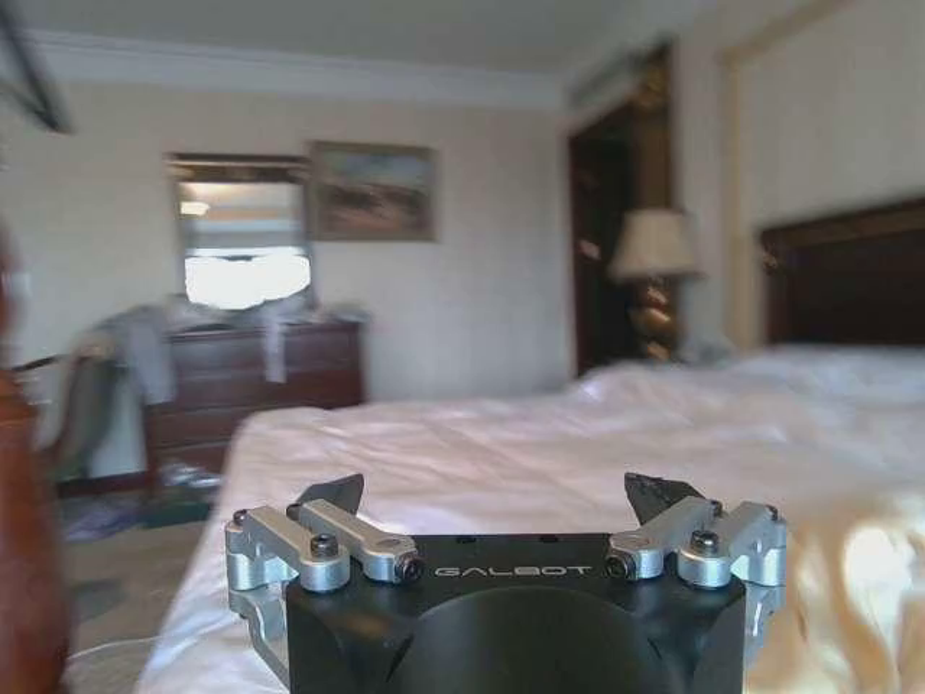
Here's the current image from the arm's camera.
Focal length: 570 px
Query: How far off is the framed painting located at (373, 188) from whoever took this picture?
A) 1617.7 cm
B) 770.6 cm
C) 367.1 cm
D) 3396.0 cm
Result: C) 367.1 cm
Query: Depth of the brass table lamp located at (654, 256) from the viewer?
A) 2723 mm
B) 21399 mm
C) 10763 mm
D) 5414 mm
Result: A) 2723 mm
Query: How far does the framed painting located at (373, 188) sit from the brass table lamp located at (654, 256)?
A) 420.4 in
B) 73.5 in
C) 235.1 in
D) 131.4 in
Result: B) 73.5 in
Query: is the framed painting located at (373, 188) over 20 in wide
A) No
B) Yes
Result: B) Yes
